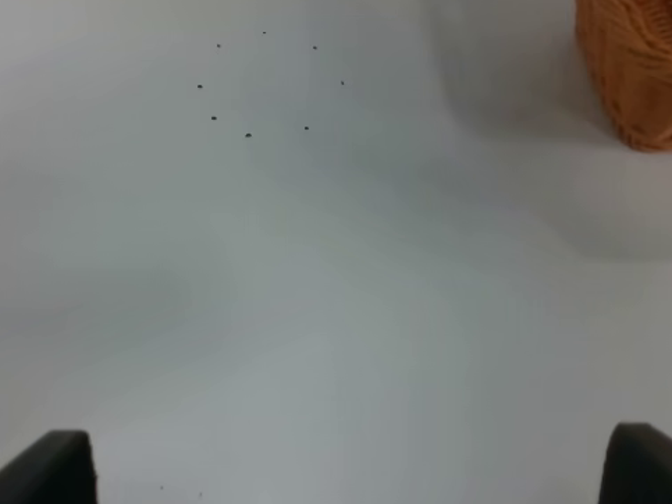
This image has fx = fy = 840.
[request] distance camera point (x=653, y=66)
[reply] around 39.3 cm
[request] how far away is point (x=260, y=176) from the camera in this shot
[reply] around 46.1 cm
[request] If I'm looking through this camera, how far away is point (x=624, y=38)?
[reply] around 39.8 cm
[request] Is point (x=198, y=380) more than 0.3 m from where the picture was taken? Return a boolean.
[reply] true
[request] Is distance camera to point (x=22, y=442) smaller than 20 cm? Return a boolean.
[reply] false
